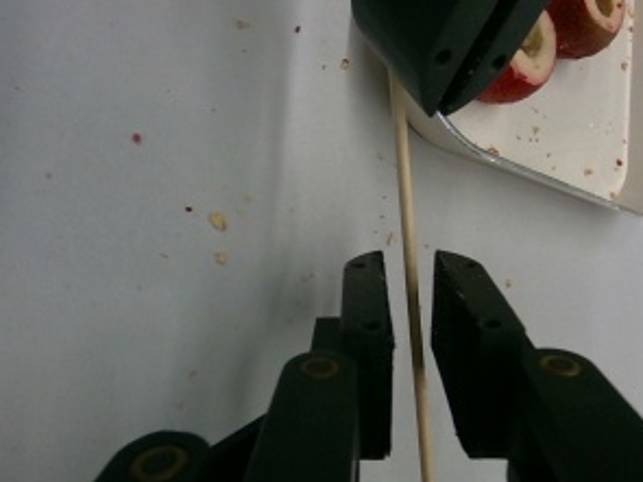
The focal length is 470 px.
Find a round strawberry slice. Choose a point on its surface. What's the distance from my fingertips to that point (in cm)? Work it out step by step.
Where the fingertips would meet: pixel (404, 297), depth ≈ 11.2 cm
Round strawberry slice: pixel (526, 73), depth ≈ 13.5 cm
Ahead = object depth - fingertip depth = 13.5 - 11.2 = 2.3 cm
Right of the fingertips ≈ 3.7 cm
Down from the fingertips ≈ -6.3 cm
Distance = √(ahead² + right² + down²) = √(2.3² + 3.7² + (-6.3)²) = 7.7 cm
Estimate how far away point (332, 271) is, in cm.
12.2
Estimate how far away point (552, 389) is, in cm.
6.1
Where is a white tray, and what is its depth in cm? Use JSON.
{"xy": [585, 138], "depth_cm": 18.9}
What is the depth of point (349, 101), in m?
0.126
